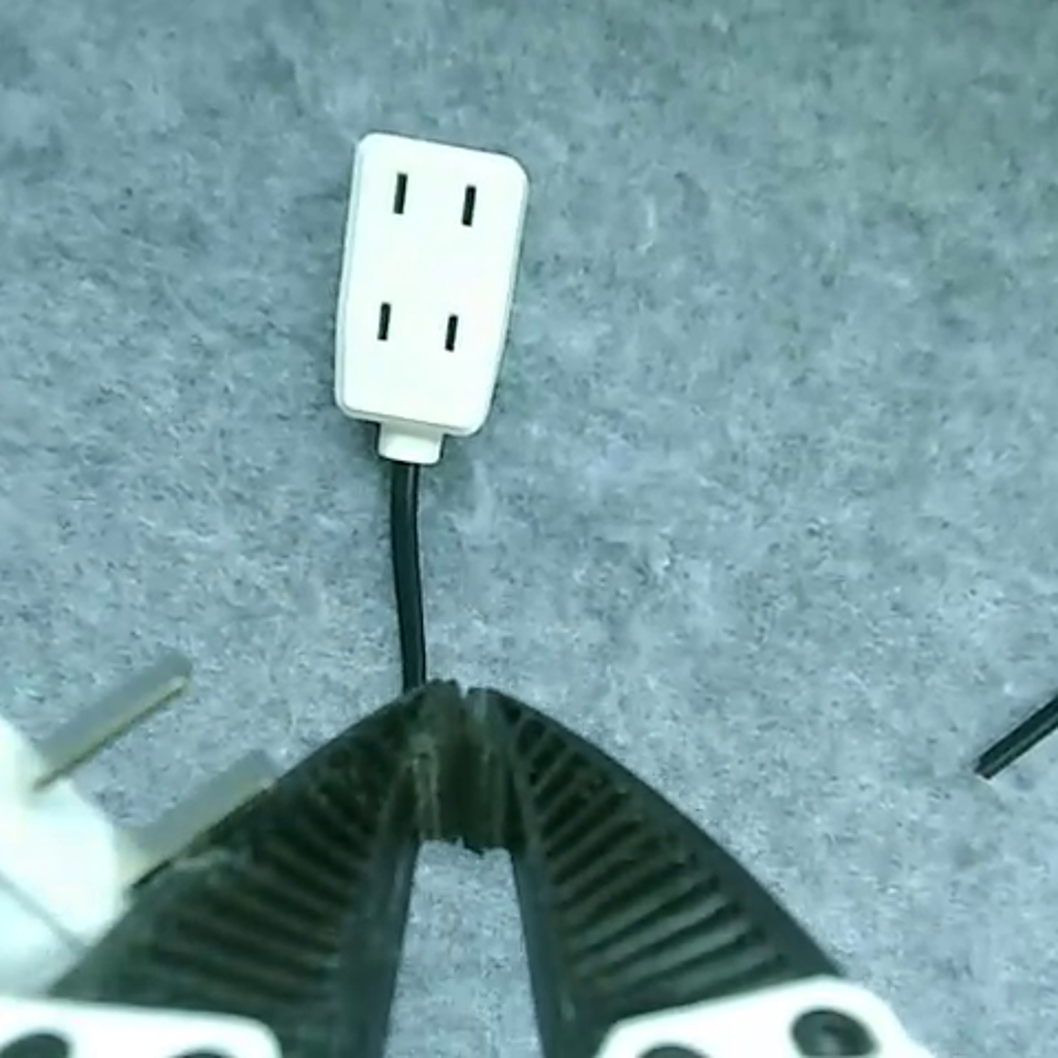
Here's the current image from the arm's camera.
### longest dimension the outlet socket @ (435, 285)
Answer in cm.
5.8cm

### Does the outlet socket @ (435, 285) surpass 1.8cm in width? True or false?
true

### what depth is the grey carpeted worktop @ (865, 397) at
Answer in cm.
19.8cm

